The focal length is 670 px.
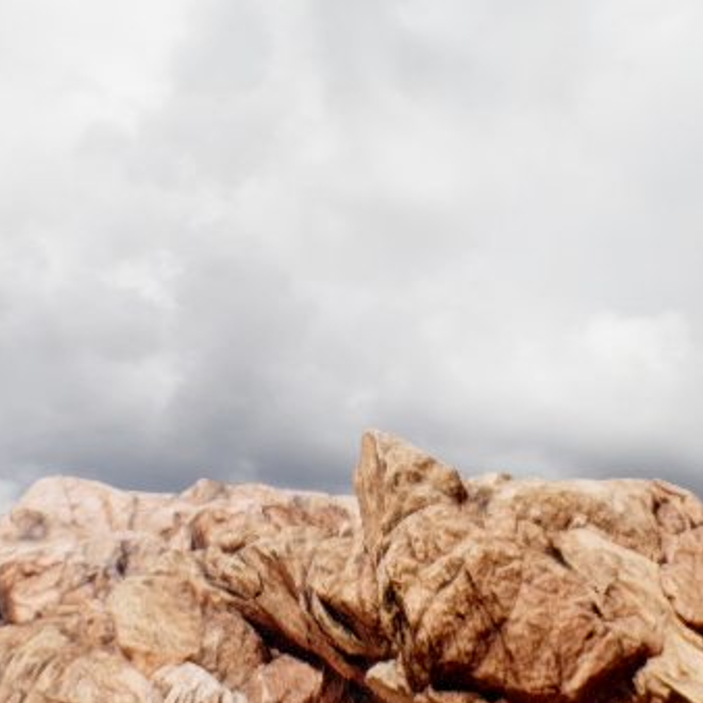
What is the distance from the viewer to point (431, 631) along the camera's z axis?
66.1 meters

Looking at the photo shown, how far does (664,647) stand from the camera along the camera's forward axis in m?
70.2

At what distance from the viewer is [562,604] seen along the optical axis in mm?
66752

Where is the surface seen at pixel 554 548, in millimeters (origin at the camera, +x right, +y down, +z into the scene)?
(21613, 20985, 75224)

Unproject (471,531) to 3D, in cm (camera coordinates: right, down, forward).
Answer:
(1231, 1859, 7237)

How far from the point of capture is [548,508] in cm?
8003

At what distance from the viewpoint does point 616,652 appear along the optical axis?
65.9m

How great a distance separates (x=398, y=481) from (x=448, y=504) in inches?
238

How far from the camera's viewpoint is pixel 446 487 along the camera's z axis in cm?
7911

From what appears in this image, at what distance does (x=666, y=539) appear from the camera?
80034 mm

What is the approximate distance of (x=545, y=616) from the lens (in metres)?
65.8

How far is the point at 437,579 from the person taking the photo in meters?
68.5

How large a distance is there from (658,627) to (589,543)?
952 cm

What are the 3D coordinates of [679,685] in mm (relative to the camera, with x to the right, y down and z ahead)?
(30735, 31208, 68269)

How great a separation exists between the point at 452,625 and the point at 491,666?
15.7ft

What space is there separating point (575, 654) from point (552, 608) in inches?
154

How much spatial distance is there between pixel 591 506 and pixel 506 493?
9.87 meters

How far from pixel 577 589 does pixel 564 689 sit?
848cm
